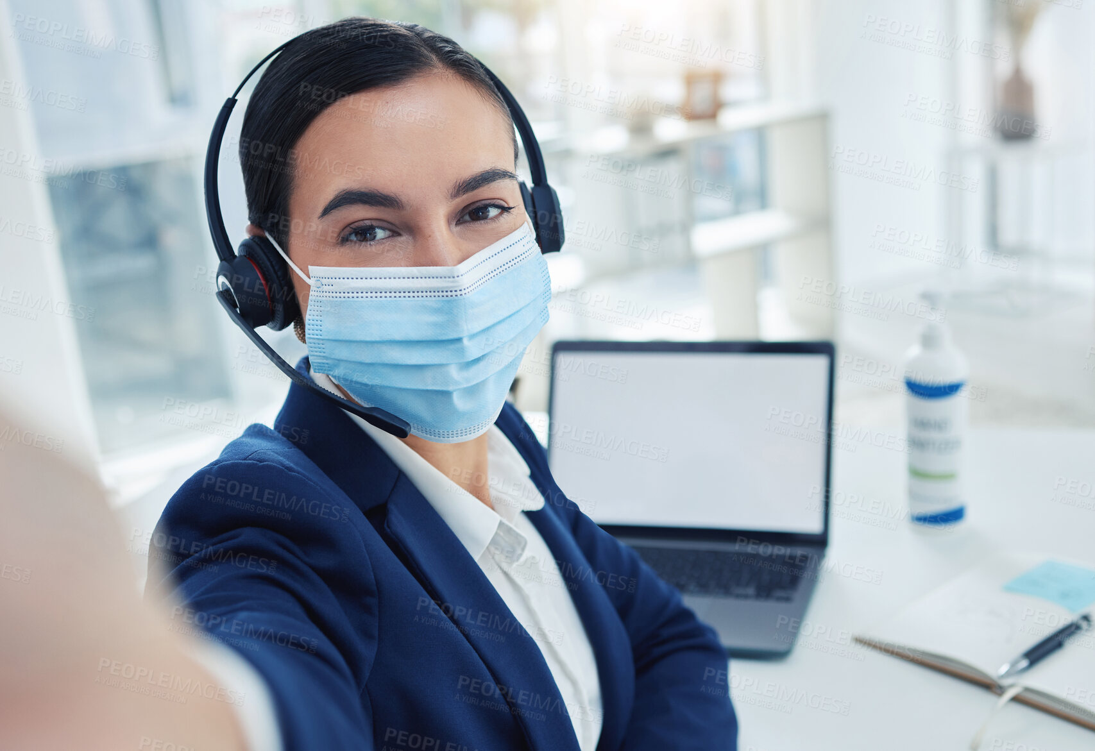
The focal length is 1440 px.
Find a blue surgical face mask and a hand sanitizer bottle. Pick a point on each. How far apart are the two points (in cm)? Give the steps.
Blue surgical face mask: at (430, 334), depth ≈ 94.4 cm
Hand sanitizer bottle: at (935, 422), depth ≈ 121.9 cm
Offset across the image ≈ 41.0 cm
Depth offset = 121.9 − 94.4 = 27.5 cm
Distance = √(offset across the image² + depth offset²) = √(41.0² + 27.5²) = 49.4 cm
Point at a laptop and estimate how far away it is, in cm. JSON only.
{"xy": [705, 470], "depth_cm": 125.1}
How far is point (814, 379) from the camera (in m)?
1.24
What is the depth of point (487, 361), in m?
0.97
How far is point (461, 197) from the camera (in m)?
0.92
